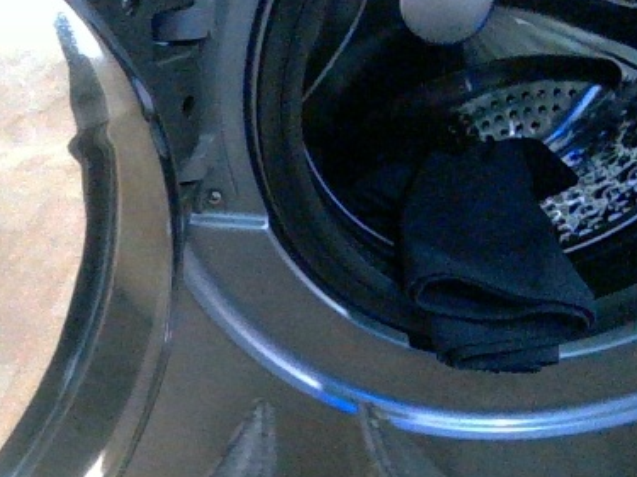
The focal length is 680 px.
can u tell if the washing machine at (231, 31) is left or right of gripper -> left
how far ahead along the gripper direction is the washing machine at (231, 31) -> ~334 mm
